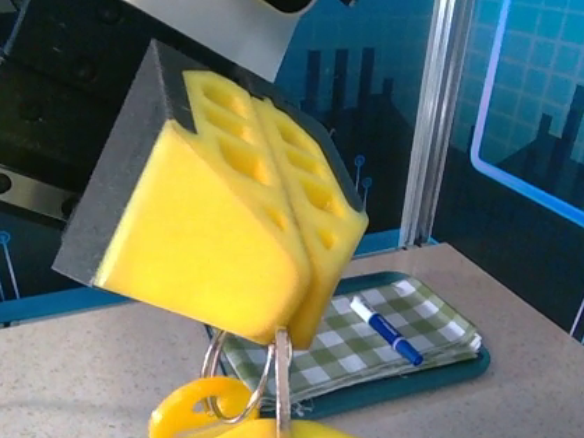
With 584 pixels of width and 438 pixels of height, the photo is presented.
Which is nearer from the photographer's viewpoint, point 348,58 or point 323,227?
point 323,227

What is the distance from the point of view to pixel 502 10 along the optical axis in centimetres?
75.1

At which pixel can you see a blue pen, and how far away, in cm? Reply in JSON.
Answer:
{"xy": [387, 329], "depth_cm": 65.8}

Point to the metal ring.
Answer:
(214, 361)

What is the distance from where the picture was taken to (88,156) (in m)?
0.144

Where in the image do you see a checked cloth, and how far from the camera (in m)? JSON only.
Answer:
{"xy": [444, 326], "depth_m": 0.688}

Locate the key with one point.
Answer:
(280, 385)

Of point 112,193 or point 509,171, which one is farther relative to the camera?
point 509,171

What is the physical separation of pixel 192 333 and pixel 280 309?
60.6 cm

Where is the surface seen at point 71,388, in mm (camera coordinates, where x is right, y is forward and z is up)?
(-239, 578, -184)

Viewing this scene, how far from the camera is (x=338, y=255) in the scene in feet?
0.334

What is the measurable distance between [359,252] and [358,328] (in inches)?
10.71

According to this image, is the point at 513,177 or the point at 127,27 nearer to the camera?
the point at 127,27

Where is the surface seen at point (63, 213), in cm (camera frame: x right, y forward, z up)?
(-6.4, 15.2, 0.1)

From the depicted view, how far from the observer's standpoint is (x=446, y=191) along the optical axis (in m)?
0.905

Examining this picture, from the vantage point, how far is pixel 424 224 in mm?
945

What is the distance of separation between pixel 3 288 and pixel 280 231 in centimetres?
74.6

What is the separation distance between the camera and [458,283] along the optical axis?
31.61 inches

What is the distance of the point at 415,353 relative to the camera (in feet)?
2.058

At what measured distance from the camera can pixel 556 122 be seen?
2.282 ft

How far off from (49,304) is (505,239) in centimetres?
64.9
